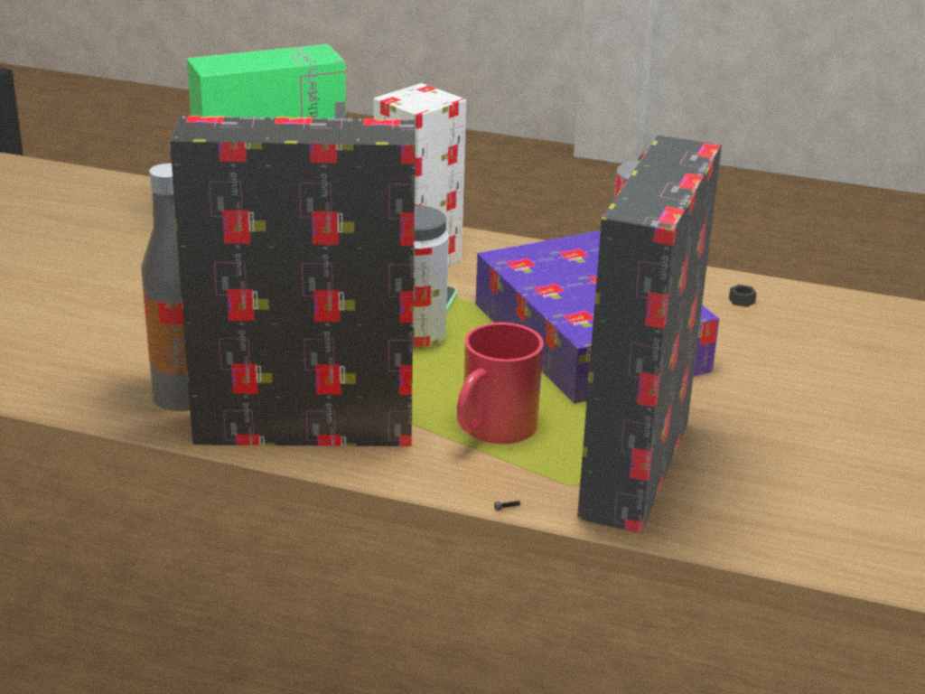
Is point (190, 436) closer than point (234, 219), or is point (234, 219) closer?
point (234, 219)

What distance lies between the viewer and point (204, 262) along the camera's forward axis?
1.24m

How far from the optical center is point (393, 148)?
3.906 feet

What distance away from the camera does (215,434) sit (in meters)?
1.32

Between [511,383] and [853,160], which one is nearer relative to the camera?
[511,383]

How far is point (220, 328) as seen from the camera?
1.27m

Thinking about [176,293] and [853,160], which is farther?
[853,160]

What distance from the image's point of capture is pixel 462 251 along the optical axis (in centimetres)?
169.2

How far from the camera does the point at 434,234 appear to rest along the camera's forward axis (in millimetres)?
1427

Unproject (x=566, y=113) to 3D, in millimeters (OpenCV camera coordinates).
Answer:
(318, -711, 4465)

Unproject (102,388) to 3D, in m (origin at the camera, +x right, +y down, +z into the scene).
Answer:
(-0.346, 0.039, 1.409)

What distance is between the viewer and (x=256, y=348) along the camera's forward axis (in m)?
1.28

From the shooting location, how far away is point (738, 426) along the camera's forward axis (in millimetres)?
1381

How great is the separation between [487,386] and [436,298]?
0.576ft

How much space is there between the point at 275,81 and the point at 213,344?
43.6 centimetres

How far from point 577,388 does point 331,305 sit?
0.27 m

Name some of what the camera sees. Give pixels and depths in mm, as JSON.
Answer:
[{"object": "mug", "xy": [500, 385], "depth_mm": 1311}, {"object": "nut", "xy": [742, 295], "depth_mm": 1585}]

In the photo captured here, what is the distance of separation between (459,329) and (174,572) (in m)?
1.30
